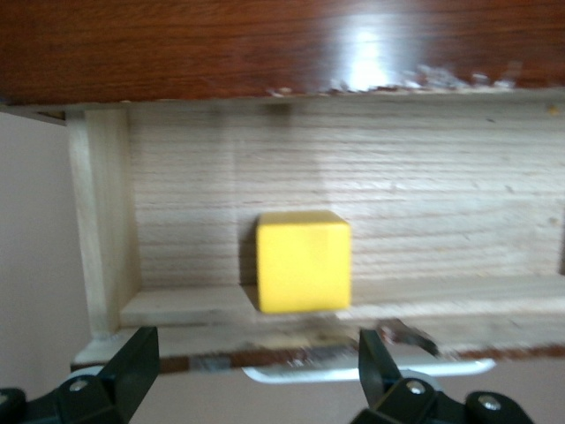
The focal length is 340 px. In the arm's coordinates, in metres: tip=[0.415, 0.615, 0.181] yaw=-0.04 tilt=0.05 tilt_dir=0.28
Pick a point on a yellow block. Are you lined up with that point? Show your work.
Yellow block: at (305, 261)
Going straight down, the gripper lands at: (262, 322)
Gap right in the image ~ 0.023 m
Gap up in the image ~ 0.033 m
Image right, in the arm's axes = (cos(yaw), sin(yaw)) = (cos(-0.04), sin(-0.04)) = (0.999, -0.040)
Image up, in the arm's axes = (-sin(yaw), cos(yaw)) = (0.040, 0.999)
Move = gap right * image right + gap up * image up = 0.023 * (0.999, -0.040) + 0.033 * (0.040, 0.999) = (0.024, 0.032) m
Goal = tip + move = (0.415, 0.615) + (0.024, 0.032) = (0.439, 0.647) m
Distance to move = sqrt(0.024**2 + 0.032**2) = 0.040 m
Lined up (within 0.02 m)? 0.040 >= 0.02, so no
